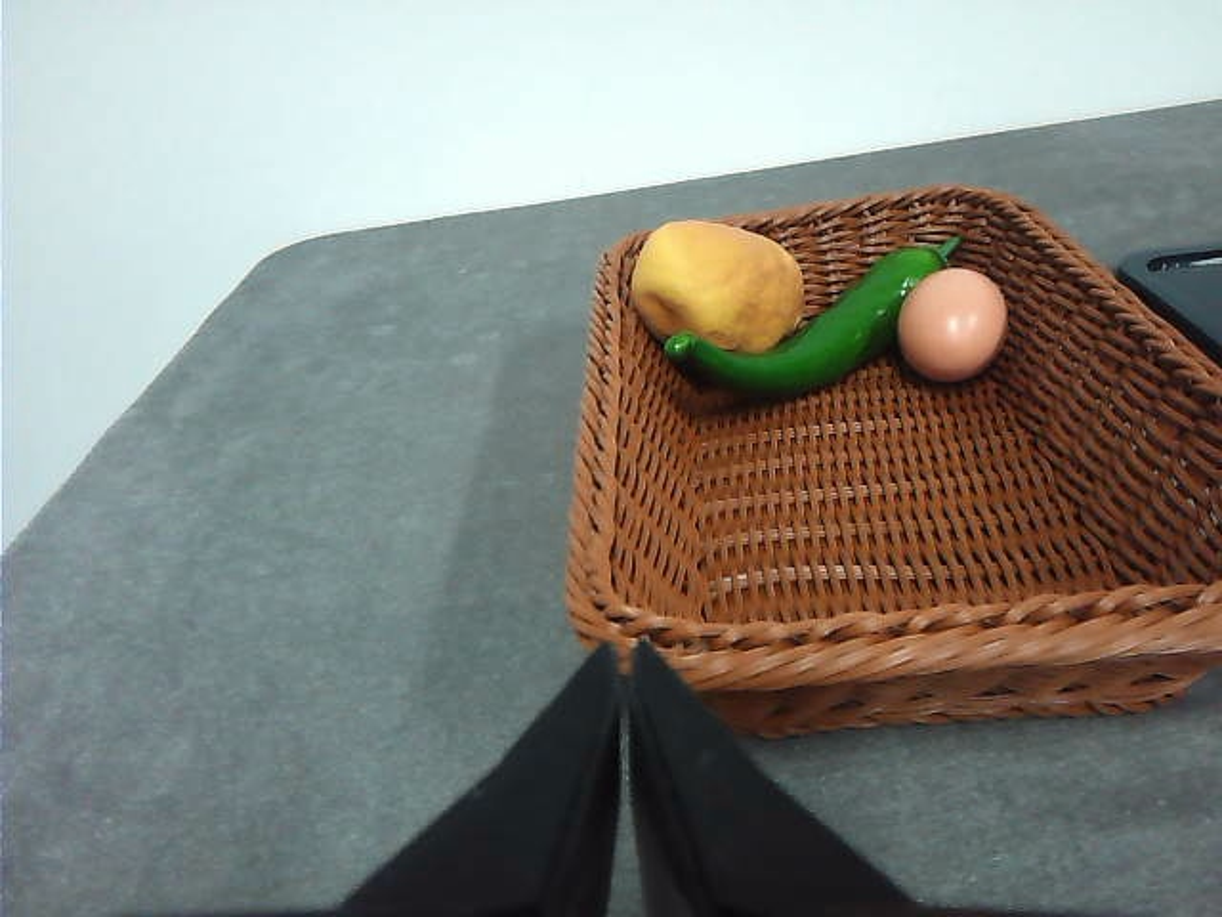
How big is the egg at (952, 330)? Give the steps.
True size ≈ 4.9 cm
Opposite edges: (952, 268), (952, 383)
Apparent size = 383 − 268 = 115 px
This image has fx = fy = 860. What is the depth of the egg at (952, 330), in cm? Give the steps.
Distance from the camera = focal length × true size ÷ apparent size = 860 × 4.9 ÷ 115 = 36.6 cm
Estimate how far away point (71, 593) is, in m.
0.358
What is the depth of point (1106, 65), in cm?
68.3
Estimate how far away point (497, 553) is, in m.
0.340
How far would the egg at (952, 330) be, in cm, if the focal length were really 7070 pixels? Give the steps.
Distance from the camera = focal length × true size ÷ apparent size = 7070 × 4.9 ÷ 115 = 301.2 cm
